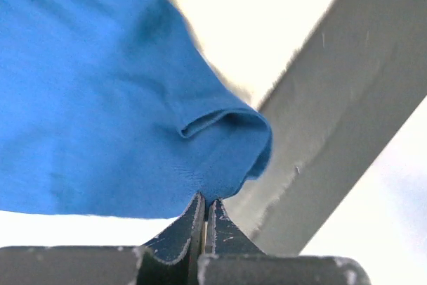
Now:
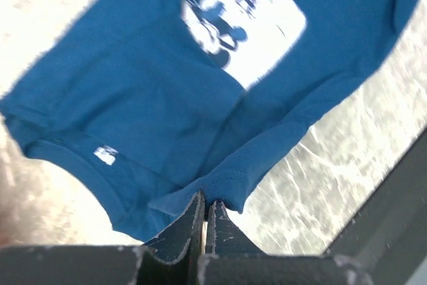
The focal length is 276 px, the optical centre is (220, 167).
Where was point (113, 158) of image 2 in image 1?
out of view
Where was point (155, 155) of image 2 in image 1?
out of view
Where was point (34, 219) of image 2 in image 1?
out of view
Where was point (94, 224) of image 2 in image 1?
out of view
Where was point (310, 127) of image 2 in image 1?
out of view
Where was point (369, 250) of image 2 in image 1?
[271, 179]
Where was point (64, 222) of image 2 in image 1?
out of view
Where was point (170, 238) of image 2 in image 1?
on the gripper
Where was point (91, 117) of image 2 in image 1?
out of view
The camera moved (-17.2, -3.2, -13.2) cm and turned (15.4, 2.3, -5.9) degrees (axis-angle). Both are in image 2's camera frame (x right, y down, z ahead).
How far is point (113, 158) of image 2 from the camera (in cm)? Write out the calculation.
In image 1: out of view, so can't triangulate
Depth ≈ 34.0 cm
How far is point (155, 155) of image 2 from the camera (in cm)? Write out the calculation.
In image 1: out of view, so can't triangulate
Depth ≈ 34.1 cm
